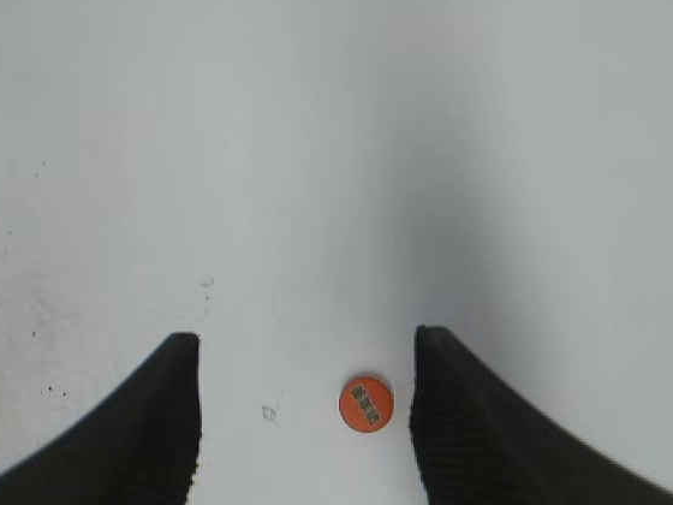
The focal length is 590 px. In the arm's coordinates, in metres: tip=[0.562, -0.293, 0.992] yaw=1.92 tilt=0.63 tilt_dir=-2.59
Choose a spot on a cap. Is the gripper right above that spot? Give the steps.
Cap: pixel (365, 402)
Going straight down, the gripper lands at: (354, 368)
Error right in the image: about 0.006 m
Error up in the image: about -0.018 m
Image right, in the arm's axes = (cos(yaw), sin(yaw)) = (cos(1.92), sin(1.92)) = (-0.342, 0.940)
Image up, in the arm's axes = (-sin(yaw), cos(yaw)) = (-0.940, -0.342)
Move = error right * image right + error up * image up = 0.006 * (-0.342, 0.940) + (-0.018) * (-0.940, -0.342) = (0.015, 0.012) m
New position = tip + move = (0.562, -0.293) + (0.015, 0.012) = (0.577, -0.281) m
Length of the move = sqrt(0.015^2 + 0.012^2) = 0.019 m
Lined up (within 0.02 m)? 0.019 < 0.02, so yes
